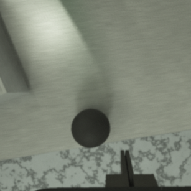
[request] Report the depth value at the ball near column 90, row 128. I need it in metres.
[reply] The ball near column 90, row 128 is at a depth of 0.241 m.
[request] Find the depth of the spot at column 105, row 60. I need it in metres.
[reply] The spot at column 105, row 60 sits 0.294 m from the camera.
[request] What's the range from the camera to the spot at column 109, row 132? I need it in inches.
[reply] Looking through the camera, the spot at column 109, row 132 is about 10.1 in away.
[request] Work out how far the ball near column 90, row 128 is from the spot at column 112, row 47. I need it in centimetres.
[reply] The 3D distance between the ball near column 90, row 128 and the spot at column 112, row 47 comes to 13.4 cm.
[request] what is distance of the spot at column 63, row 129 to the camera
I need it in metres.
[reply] From the lens, the spot at column 63, row 129 is about 0.299 m away.
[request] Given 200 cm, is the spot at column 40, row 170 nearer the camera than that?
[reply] yep
